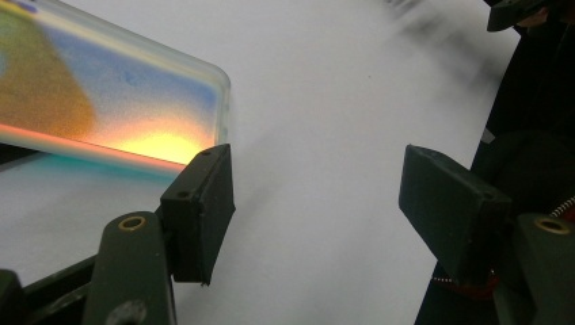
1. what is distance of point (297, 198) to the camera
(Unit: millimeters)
168 millimeters
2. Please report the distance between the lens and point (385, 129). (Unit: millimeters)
226 millimeters
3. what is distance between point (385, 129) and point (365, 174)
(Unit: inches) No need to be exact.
2 inches
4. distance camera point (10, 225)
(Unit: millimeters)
111 millimeters
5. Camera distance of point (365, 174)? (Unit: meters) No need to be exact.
0.20 meters
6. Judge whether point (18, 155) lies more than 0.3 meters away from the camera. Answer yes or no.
no
